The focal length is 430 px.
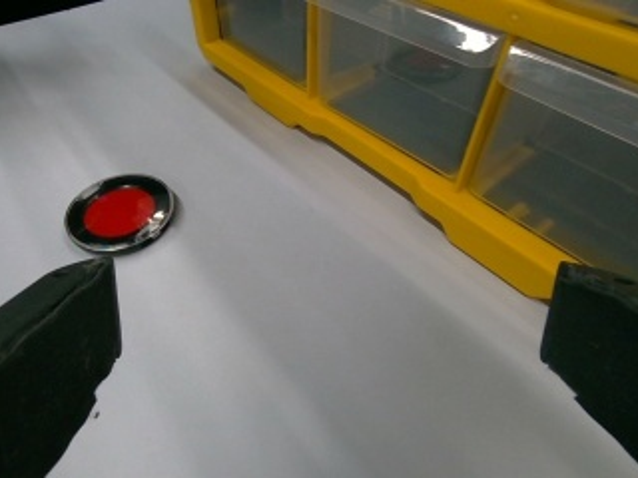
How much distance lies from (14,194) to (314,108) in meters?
0.200

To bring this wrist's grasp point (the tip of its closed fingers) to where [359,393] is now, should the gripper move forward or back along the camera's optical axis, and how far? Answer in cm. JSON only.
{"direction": "forward", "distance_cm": 7.3}

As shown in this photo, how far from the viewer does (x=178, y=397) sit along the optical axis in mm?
181

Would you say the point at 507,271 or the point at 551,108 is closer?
the point at 551,108

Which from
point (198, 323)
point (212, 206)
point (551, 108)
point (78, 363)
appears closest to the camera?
point (78, 363)

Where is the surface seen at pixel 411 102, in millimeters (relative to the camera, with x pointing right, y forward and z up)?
(49, 237, 74)

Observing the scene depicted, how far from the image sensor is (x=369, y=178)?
0.908 ft

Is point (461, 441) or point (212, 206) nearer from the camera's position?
point (461, 441)

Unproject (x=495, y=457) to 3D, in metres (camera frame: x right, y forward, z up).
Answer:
(0.068, 0.172, -0.084)

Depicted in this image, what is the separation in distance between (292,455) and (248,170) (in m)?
0.175

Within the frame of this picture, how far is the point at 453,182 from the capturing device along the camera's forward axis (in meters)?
0.239

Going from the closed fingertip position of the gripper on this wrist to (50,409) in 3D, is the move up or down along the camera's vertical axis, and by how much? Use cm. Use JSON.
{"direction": "down", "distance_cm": 1.8}

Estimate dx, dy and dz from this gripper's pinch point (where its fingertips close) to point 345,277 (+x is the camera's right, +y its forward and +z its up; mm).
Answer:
(13, 113, -11)

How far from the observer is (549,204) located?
0.206 metres

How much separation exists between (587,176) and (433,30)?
8.9 centimetres

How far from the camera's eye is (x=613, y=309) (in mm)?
76

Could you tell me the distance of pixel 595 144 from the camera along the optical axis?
0.581 feet

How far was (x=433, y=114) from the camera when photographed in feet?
0.754

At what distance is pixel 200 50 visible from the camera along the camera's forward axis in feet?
1.275

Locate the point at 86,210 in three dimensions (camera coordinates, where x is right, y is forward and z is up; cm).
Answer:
(-13.7, 24.4, 1.7)

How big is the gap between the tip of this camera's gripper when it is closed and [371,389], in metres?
0.096

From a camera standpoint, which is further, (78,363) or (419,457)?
(419,457)

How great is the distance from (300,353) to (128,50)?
13.40 inches

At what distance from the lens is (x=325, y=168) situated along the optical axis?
28.3 cm

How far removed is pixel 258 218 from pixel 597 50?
0.171 m

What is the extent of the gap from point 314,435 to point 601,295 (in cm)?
12.8

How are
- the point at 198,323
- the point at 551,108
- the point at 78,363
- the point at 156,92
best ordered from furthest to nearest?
the point at 156,92
the point at 198,323
the point at 551,108
the point at 78,363
